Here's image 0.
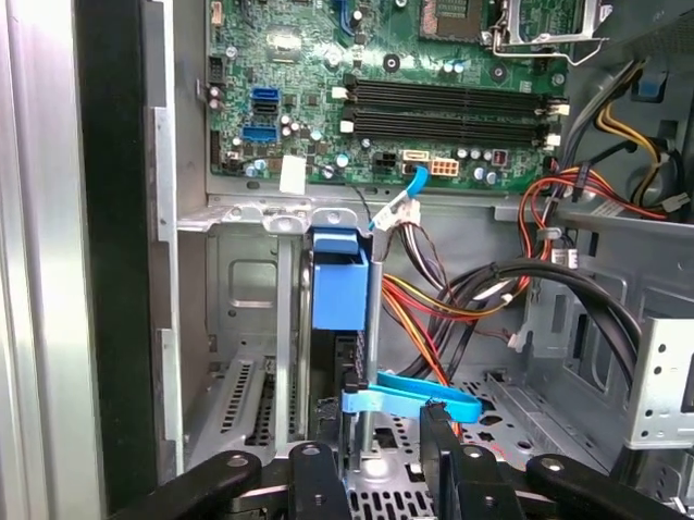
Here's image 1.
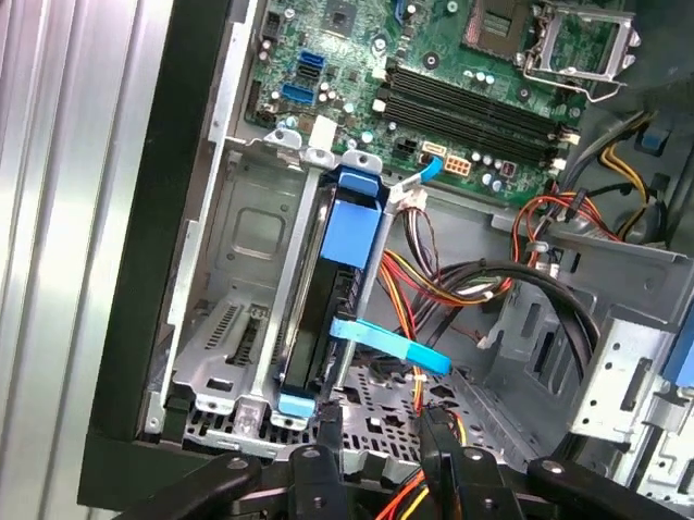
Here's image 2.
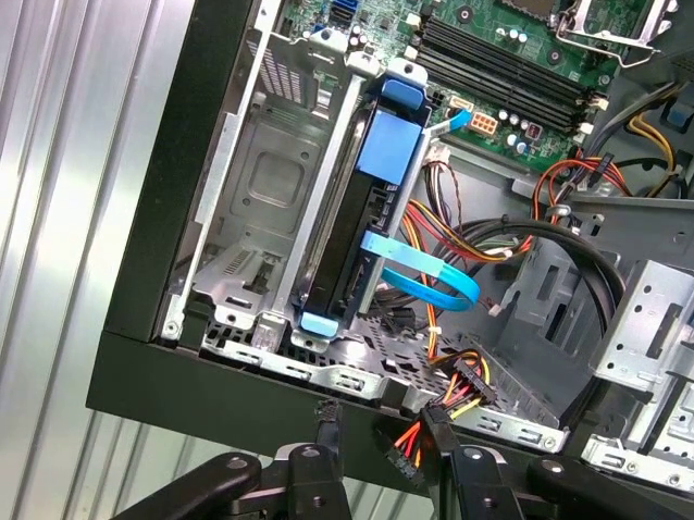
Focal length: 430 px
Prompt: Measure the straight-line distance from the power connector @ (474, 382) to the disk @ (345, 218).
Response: 3.7 inches.

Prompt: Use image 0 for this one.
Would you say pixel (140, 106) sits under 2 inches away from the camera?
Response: No.

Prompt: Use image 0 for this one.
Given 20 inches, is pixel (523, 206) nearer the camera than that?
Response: Yes.

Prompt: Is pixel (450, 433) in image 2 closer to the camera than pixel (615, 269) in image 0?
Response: Yes.

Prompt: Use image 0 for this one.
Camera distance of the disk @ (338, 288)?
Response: 6.7 inches.

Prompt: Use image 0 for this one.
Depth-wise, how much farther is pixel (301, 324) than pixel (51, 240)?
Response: 1.7 inches.

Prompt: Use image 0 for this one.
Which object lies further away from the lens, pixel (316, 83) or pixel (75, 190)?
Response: Pixel (316, 83).

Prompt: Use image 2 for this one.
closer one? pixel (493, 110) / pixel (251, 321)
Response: Pixel (251, 321).

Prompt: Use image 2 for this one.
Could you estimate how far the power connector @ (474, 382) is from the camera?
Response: 7.5 inches.

